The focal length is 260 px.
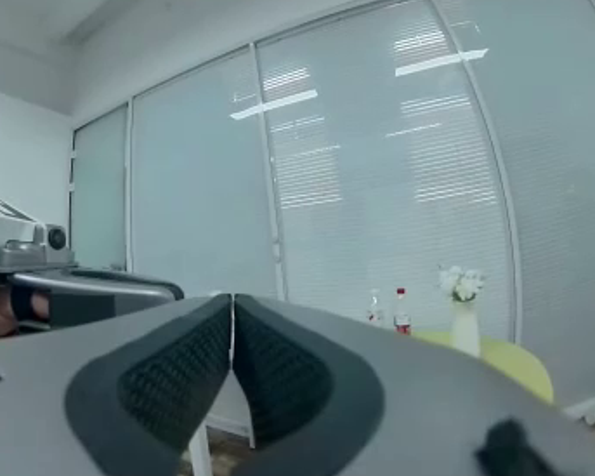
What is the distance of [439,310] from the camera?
1.212 m

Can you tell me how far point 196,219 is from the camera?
148.2 centimetres

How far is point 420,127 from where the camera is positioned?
1163mm

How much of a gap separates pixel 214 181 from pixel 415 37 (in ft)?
4.546

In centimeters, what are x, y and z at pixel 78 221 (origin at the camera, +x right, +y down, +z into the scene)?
(-191.8, -4.1, 183.2)

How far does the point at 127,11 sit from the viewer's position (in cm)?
160.6

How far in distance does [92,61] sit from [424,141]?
311.3 cm

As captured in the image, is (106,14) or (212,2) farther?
(106,14)

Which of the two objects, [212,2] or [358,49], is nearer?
[358,49]

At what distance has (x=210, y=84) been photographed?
1.412 m

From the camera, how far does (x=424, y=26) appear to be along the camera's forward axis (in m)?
1.087

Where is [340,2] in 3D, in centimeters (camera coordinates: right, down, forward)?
(34.0, -132.8, 116.2)

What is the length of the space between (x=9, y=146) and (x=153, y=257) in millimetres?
1739

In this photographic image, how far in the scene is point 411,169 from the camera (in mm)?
1194

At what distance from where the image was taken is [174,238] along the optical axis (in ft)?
5.022

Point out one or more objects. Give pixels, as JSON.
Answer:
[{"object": "vase", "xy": [465, 329]}]

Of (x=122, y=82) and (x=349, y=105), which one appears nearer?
(x=349, y=105)

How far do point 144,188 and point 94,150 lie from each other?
2.744 ft
